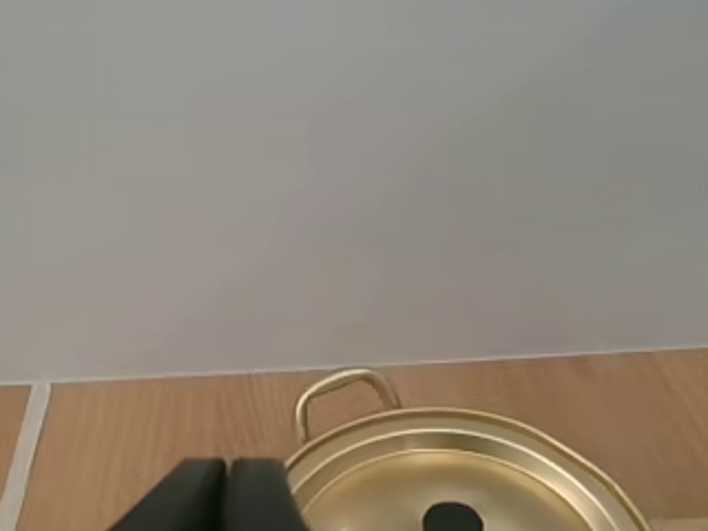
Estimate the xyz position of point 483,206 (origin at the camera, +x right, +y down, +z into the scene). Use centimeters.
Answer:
(7.1, -3.2, 47.9)

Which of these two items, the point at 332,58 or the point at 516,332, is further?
the point at 516,332

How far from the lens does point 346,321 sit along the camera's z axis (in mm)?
521

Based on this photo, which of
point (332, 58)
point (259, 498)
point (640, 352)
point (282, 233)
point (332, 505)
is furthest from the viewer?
point (640, 352)

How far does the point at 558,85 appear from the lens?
438 mm

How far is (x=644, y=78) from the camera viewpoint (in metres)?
0.44

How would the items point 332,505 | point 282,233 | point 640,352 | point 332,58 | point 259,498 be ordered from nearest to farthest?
point 259,498
point 332,505
point 332,58
point 282,233
point 640,352

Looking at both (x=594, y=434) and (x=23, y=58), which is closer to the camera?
(x=23, y=58)

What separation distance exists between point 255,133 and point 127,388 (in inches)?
7.48

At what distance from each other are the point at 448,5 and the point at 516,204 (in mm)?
124

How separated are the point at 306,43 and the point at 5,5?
139 millimetres

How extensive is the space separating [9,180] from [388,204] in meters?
0.20

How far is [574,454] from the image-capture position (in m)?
0.38

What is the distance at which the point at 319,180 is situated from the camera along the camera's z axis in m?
0.46

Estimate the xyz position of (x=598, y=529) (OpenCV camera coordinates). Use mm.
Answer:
(101, 110, 357)

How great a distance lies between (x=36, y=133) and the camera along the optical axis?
42.9 centimetres

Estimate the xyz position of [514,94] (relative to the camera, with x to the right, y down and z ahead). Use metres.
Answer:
(0.081, -0.087, 0.439)

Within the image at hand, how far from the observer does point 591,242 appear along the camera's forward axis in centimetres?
50.1

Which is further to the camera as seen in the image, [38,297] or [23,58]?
[38,297]

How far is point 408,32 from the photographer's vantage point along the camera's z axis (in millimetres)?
413

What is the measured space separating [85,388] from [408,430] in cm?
23.2

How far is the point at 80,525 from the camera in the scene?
44.2 cm

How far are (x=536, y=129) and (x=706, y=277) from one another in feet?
0.52
